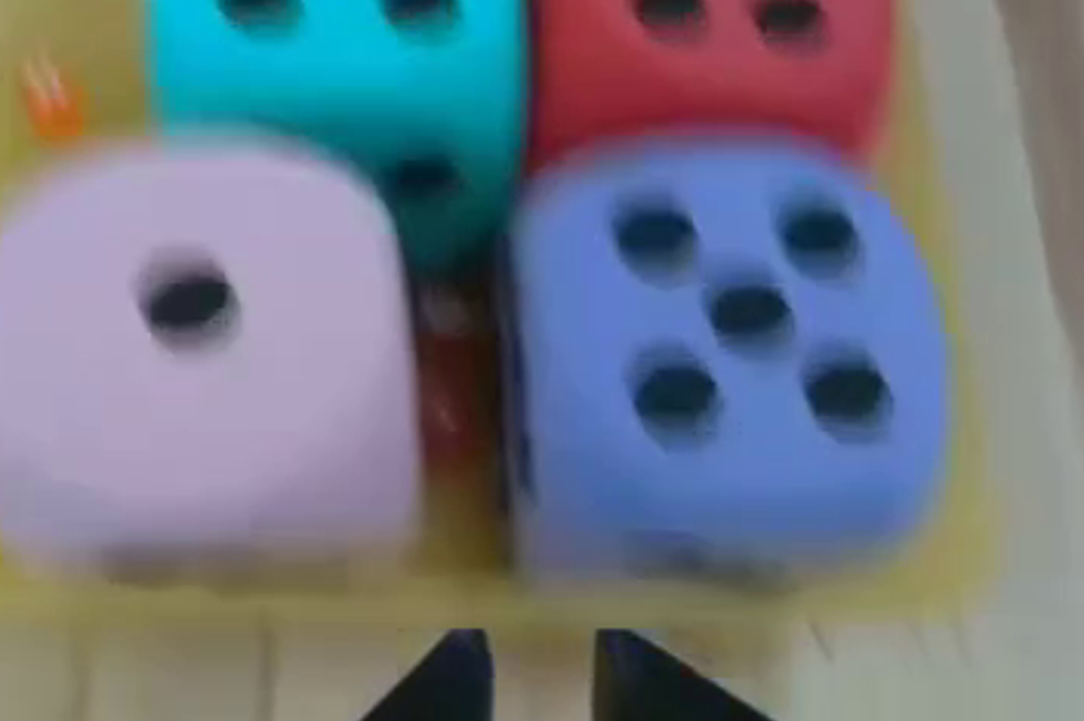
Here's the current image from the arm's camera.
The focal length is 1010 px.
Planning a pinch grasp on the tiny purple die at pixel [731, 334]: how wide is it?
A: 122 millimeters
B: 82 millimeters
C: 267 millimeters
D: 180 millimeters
B
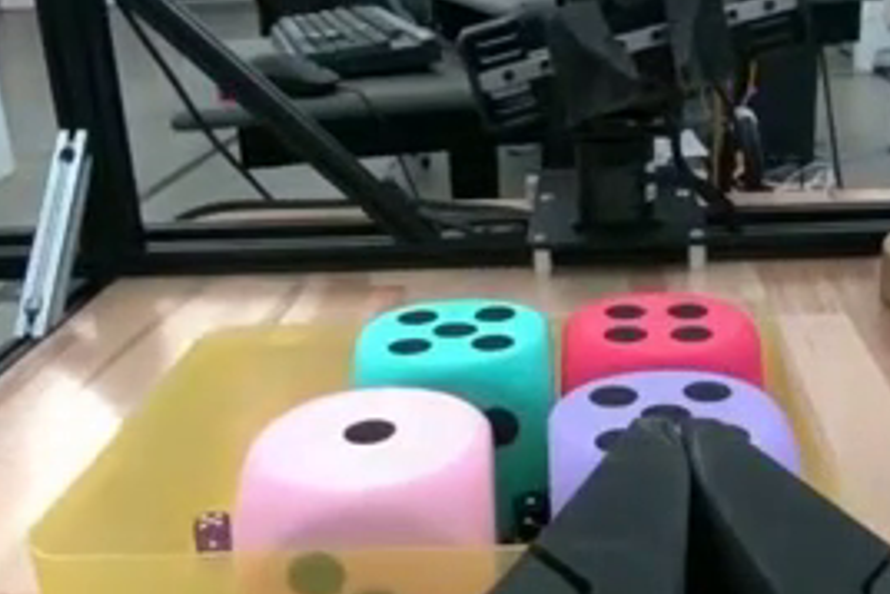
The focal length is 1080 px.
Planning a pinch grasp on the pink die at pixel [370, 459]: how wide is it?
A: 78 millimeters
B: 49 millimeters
A
